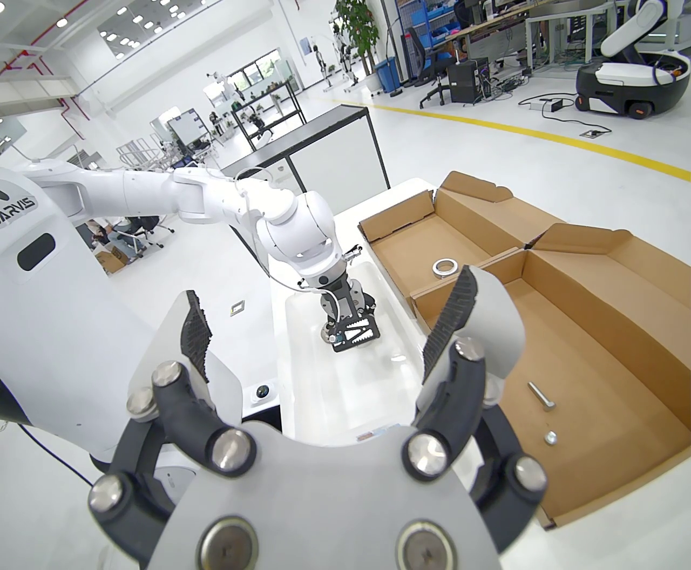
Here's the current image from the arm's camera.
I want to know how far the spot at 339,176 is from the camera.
Around 112.6 centimetres.

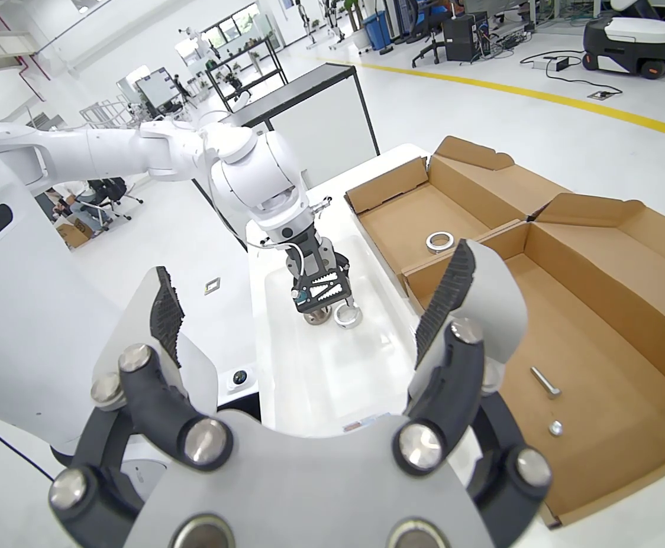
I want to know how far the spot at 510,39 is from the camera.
Around 285.9 centimetres.

